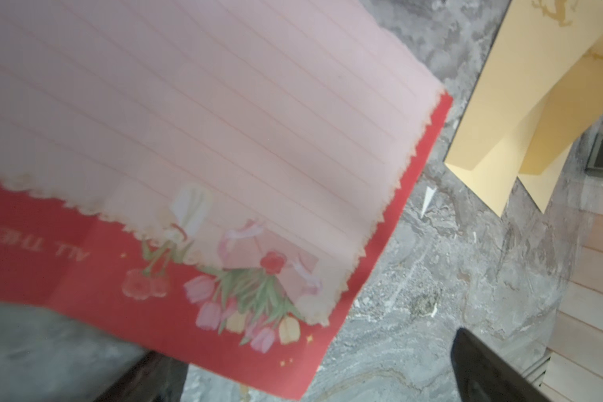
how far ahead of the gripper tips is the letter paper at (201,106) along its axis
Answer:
About 2.2 cm along the axis.
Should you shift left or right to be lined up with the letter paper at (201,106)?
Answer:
I'm going with left.
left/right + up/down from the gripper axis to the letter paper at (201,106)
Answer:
It's 3.7 cm left and 7.3 cm up.
